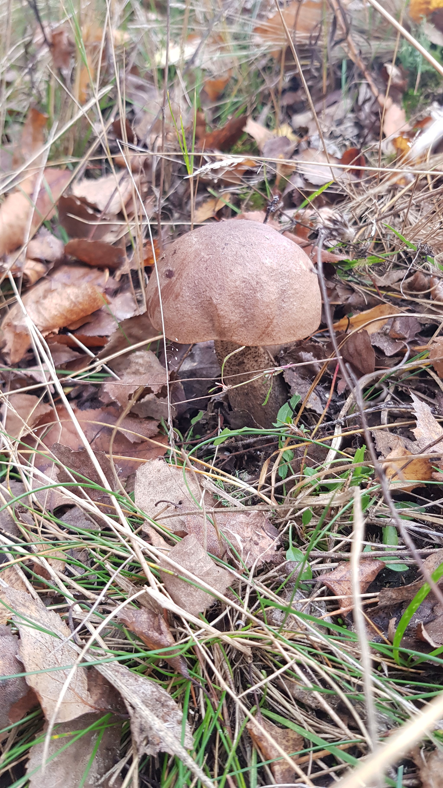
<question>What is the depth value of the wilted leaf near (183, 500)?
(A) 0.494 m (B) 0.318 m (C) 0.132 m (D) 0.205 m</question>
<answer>(D)</answer>
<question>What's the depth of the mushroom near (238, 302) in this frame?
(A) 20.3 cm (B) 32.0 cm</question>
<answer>(A)</answer>
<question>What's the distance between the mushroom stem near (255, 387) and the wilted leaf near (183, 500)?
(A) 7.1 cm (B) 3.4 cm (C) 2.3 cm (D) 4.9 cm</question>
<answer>(A)</answer>
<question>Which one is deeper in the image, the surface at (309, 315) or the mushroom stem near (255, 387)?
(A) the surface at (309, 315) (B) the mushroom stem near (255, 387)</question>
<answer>(B)</answer>
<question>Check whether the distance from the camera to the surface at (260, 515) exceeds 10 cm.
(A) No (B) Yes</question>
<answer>(B)</answer>
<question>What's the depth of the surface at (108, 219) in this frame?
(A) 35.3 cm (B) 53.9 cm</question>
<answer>(A)</answer>
